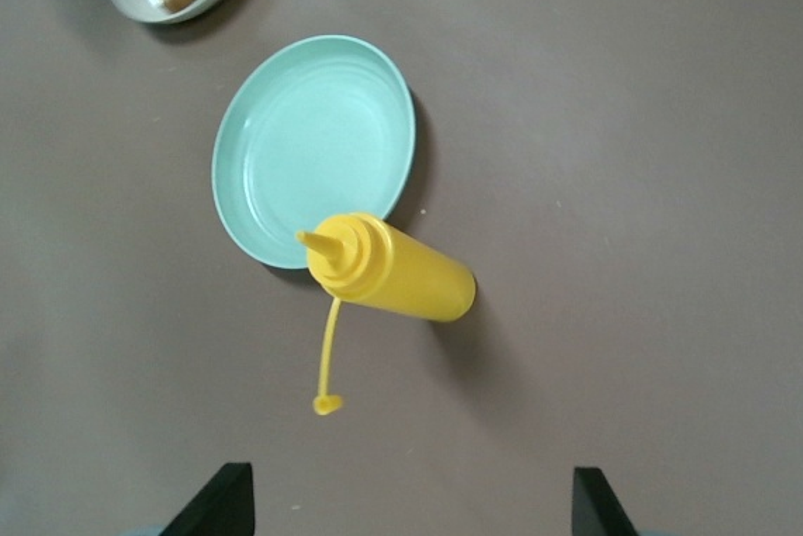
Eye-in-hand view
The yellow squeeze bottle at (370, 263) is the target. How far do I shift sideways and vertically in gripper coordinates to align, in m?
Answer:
0.028 m to the left / 0.055 m up
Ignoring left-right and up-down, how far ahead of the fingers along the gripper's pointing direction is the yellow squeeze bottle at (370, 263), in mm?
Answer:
109 mm
